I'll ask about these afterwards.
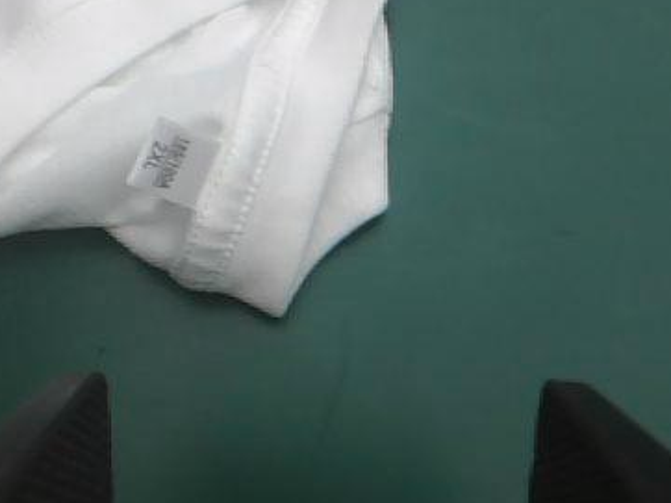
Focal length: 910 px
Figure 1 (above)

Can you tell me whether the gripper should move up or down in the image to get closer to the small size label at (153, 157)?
Up.
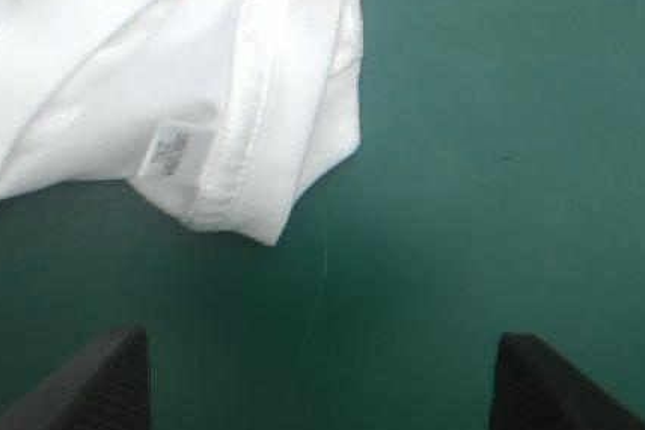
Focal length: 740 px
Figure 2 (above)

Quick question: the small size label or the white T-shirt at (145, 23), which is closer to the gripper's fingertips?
The small size label.
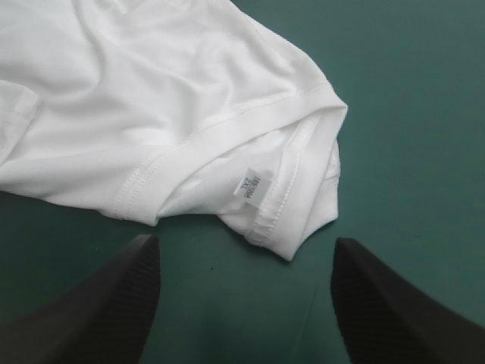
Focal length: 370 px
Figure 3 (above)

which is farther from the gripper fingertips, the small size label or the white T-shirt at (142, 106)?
The white T-shirt.
